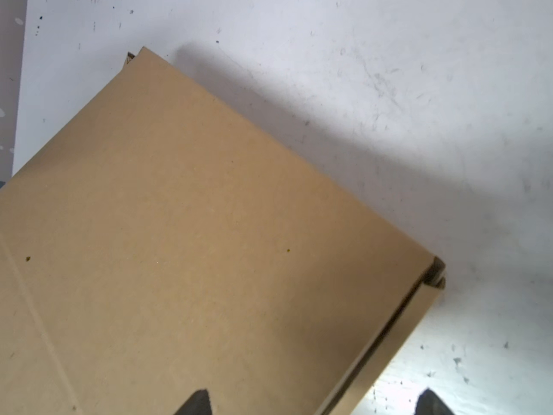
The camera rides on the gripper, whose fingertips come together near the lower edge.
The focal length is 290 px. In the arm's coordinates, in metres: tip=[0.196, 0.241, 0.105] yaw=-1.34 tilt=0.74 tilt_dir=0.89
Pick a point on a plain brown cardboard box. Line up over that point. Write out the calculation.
Plain brown cardboard box: pixel (167, 263)
Spot straight below the gripper: (345, 376)
Gap right in the image: about -0.103 m
Gap up in the image: about 0.045 m
Image right, in the arm's axes = (cos(yaw), sin(yaw)) = (cos(-1.34), sin(-1.34)) = (0.229, -0.973)
Image up, in the arm's axes = (-sin(yaw), cos(yaw)) = (0.973, 0.229)
Move = gap right * image right + gap up * image up = -0.103 * (0.229, -0.973) + 0.045 * (0.973, 0.229) = (0.020, 0.111) m
Goal = tip + move = (0.196, 0.241) + (0.020, 0.111) = (0.216, 0.352) m
Distance to move = sqrt(0.020^2 + 0.111^2) = 0.113 m
Lined up before the move (within 0.02 m)? 0.113 >= 0.02, so no
